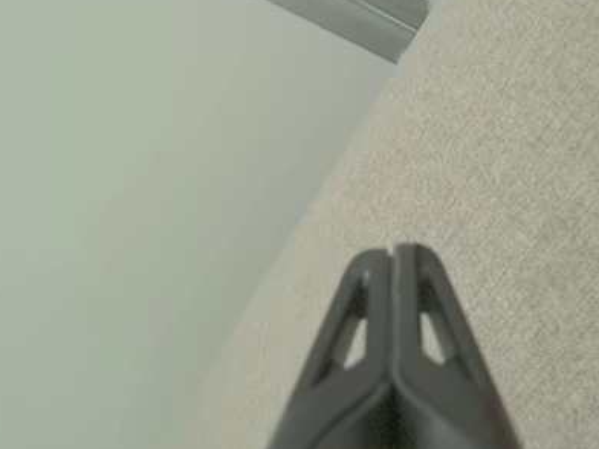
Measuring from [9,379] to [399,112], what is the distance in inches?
26.90

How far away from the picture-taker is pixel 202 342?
879 millimetres

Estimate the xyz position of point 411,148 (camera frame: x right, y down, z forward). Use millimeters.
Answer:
(50, -33, 329)

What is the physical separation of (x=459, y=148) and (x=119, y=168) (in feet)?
1.727

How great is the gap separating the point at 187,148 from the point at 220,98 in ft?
0.208

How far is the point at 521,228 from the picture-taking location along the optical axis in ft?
0.767

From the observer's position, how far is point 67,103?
0.719 metres

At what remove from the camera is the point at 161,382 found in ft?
2.973

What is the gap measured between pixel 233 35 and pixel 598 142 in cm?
52.1

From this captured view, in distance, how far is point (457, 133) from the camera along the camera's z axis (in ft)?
0.963

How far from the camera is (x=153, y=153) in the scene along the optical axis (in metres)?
0.750

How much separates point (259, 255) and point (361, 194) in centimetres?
46.4

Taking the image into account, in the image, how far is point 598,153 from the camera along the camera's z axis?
0.700 feet

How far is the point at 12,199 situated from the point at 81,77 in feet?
0.496

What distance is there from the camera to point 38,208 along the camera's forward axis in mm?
775

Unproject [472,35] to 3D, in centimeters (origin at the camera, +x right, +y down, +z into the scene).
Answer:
(7.5, -8.1, 31.7)

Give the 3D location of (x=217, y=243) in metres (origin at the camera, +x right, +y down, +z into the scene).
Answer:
(-0.085, 0.021, 0.810)

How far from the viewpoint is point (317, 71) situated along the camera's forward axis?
0.713 m
